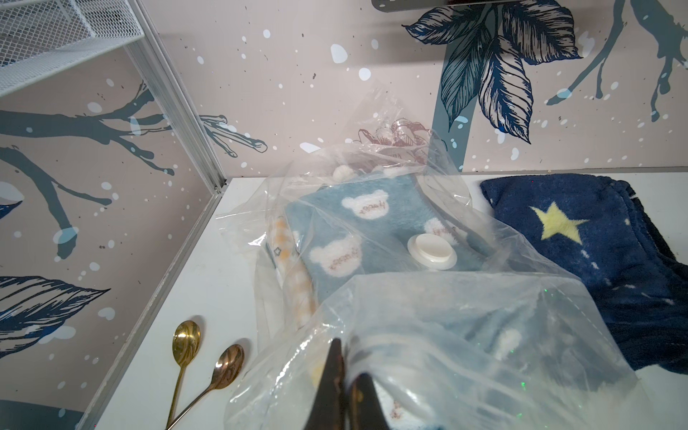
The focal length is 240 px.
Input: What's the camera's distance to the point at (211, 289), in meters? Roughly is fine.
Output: 0.42 m
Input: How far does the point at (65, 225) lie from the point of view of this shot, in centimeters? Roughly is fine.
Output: 34 cm
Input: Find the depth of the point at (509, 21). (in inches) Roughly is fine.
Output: 16 in
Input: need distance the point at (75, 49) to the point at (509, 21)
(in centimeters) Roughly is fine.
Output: 64 cm
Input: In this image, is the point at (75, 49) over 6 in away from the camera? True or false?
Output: true
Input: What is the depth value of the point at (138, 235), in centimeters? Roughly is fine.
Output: 44 cm
